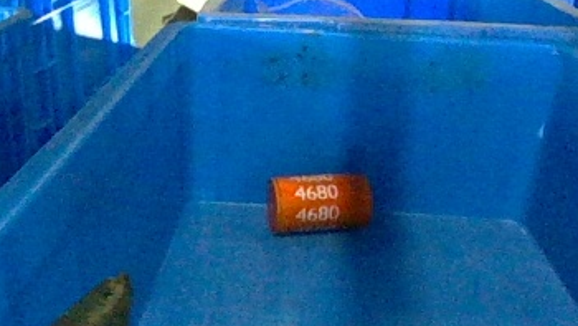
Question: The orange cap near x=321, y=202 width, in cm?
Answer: 4.3 centimeters

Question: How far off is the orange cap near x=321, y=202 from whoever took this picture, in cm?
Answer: 52.7 centimeters

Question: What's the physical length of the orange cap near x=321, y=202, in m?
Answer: 0.085 meters

